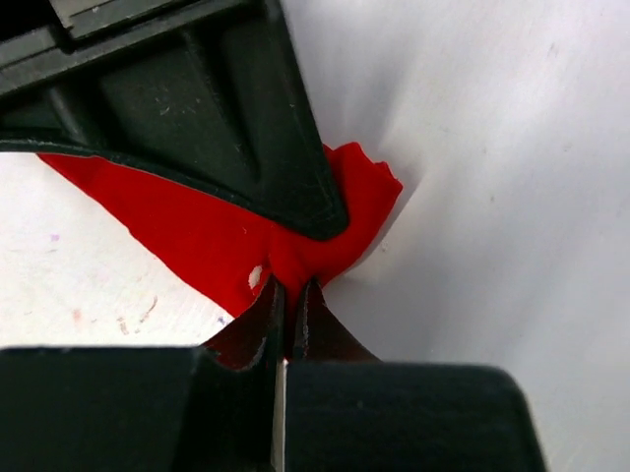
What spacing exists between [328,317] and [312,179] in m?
0.046

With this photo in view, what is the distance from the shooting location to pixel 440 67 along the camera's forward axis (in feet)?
0.514

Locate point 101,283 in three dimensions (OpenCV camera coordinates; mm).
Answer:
(-102, 22, 185)

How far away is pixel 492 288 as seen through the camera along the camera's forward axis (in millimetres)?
143

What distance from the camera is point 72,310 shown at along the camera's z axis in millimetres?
187

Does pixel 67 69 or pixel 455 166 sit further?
pixel 455 166

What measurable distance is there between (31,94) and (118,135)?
0.070 ft

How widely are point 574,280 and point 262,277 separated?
116mm

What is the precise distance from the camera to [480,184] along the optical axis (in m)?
0.148

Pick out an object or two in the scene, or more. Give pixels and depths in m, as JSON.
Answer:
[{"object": "red sock", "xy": [187, 220], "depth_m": 0.168}]

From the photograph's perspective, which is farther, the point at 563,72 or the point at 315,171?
the point at 563,72

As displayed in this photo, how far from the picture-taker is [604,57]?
14.3cm

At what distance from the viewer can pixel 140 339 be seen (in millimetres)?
176

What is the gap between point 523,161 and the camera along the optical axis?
0.477 feet

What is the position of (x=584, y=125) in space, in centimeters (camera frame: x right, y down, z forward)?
(10.1, -4.2, 14.2)

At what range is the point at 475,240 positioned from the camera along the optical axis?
146 mm

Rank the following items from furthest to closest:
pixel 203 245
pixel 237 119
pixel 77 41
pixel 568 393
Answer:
pixel 203 245 > pixel 568 393 > pixel 237 119 > pixel 77 41

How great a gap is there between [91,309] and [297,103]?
14.6cm
